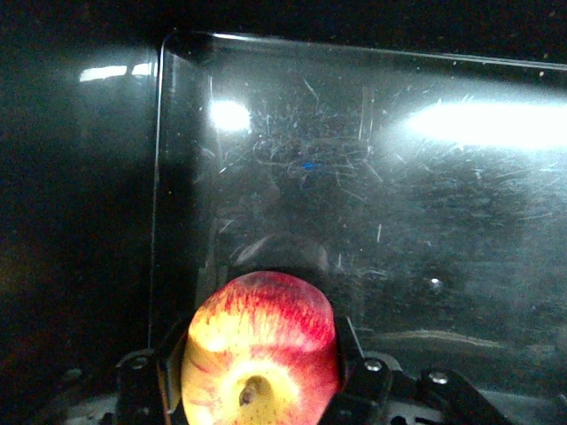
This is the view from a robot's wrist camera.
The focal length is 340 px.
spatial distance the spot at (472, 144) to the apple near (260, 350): 132 millimetres.
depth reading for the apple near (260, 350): 121 millimetres.
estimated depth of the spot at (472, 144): 160 millimetres.
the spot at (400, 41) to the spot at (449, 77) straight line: 29 millimetres.
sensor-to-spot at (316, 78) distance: 162 millimetres.
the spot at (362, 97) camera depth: 162 millimetres.
